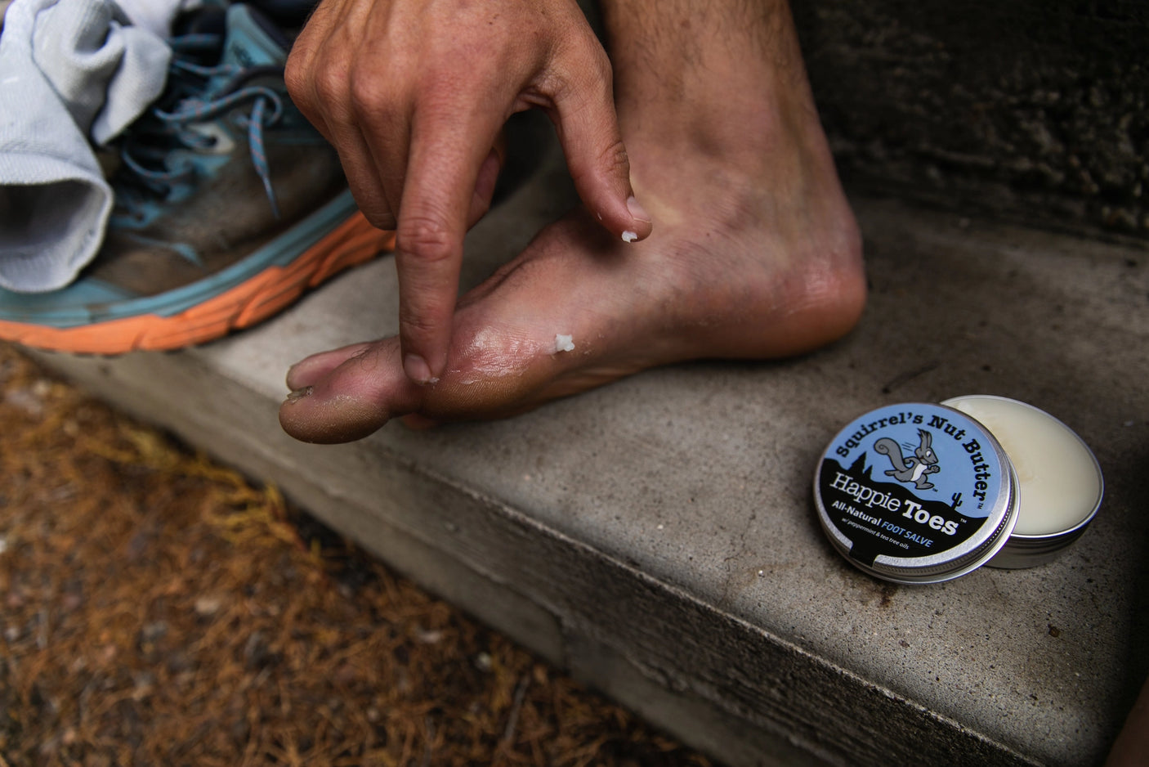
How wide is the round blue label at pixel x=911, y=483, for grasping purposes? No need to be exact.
0.07 metres
